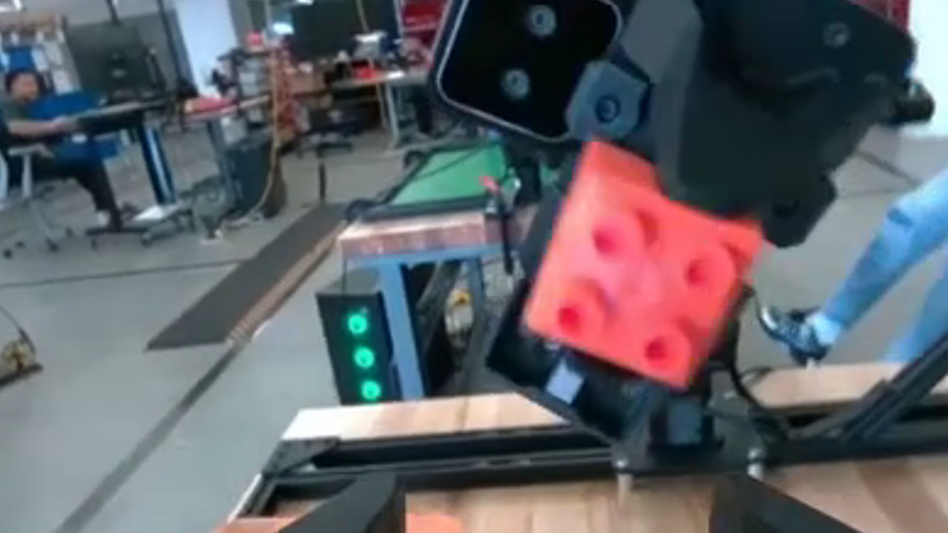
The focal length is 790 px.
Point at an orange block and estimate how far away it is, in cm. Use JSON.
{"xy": [636, 289], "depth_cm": 14.4}
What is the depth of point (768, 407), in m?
0.734
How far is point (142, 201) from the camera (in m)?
6.305
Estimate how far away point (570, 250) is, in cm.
14.4
